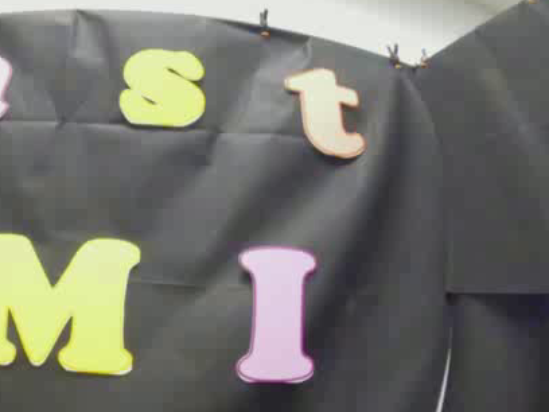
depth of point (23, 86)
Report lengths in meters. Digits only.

0.963

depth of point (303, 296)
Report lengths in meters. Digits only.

0.938

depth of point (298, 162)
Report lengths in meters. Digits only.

1.077

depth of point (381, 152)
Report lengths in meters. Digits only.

1.145

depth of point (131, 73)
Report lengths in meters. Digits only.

1.070

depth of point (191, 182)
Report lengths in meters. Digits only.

0.984

